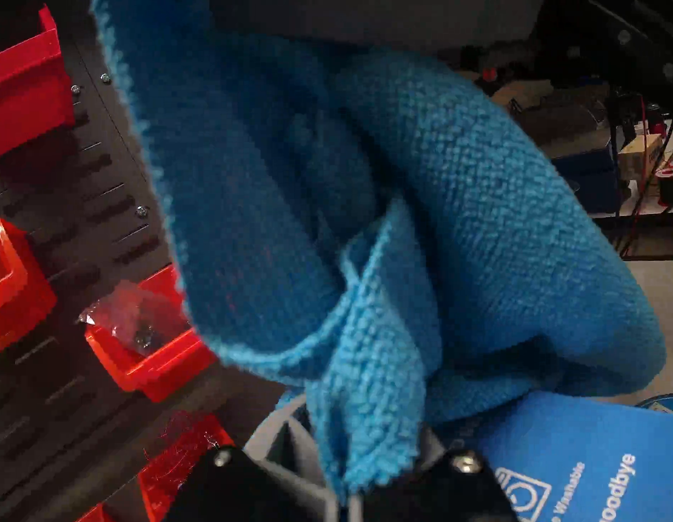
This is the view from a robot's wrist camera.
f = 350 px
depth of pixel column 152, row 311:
30.4 cm.
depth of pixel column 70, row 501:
30.0 cm.
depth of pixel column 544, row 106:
94.2 cm.
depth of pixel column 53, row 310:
31.8 cm.
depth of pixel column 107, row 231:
35.3 cm.
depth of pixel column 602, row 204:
68.6 cm.
